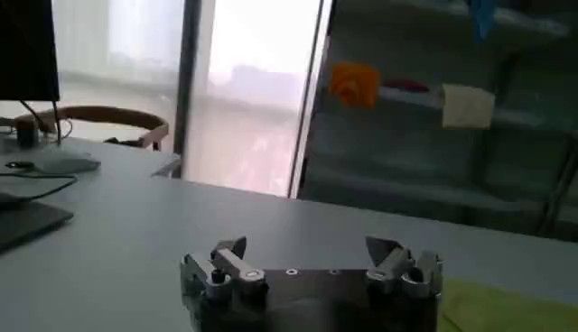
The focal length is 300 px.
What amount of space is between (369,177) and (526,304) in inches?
33.35

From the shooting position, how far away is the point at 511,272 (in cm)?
48.2

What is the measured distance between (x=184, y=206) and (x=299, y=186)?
0.625 metres

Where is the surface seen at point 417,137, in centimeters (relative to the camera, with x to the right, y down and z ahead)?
(66.2, -16.7, 154.2)

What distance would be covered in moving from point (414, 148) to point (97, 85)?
1836 mm

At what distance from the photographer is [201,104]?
1741 mm

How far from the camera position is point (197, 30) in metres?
1.654

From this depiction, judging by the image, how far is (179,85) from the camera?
67.10 inches

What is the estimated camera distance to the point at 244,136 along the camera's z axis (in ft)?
5.802

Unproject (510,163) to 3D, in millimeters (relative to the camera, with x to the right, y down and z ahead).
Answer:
(1130, -31, 1513)

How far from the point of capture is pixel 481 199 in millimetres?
1209

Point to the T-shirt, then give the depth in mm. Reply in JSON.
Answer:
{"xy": [506, 308], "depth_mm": 378}

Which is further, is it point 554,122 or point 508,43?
point 508,43

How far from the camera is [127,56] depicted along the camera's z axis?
1705 millimetres

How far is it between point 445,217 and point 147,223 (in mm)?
1590

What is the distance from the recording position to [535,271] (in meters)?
0.500
